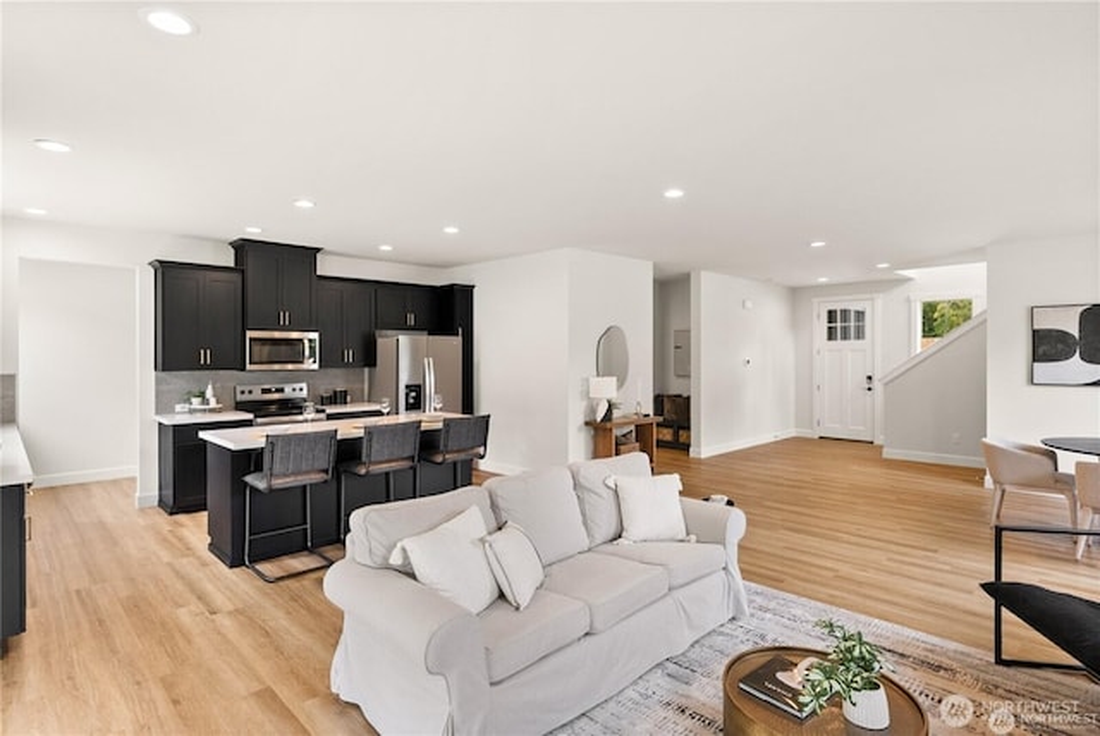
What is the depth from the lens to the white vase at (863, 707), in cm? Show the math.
Edges: (842, 707), (889, 707)
Real size parallel to the image plane ~ 14.3 cm
Apparent size = 889 - 842 = 47 px
Focal length ~ 590 px
Distance from the camera = focal length * real size / apparent size = 590 * 14.3 / 47 = 179.5 cm
